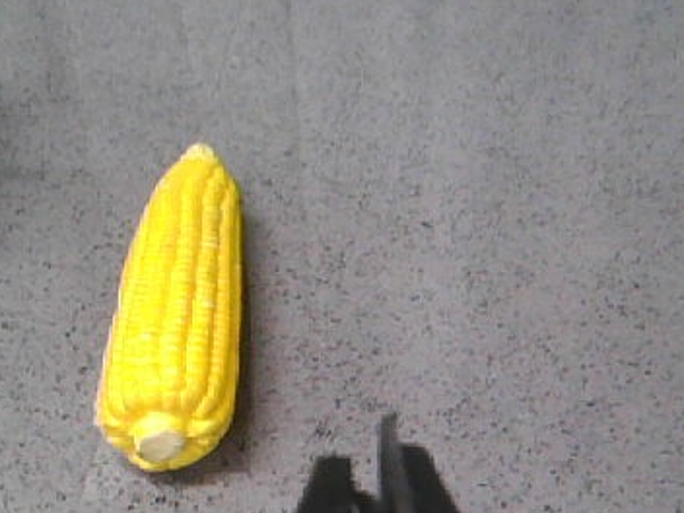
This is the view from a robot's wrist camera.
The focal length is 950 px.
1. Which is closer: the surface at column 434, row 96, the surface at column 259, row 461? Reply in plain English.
The surface at column 259, row 461.
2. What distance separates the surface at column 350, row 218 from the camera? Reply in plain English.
Roughly 46.5 centimetres.
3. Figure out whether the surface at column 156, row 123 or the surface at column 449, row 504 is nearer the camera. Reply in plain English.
Should be the surface at column 449, row 504.
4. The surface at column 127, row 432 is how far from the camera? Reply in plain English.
It's 32.9 centimetres away.
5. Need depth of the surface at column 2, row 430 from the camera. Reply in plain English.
Its depth is about 36.8 centimetres.
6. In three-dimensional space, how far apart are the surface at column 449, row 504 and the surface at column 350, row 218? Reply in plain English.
roughly 36.9 centimetres
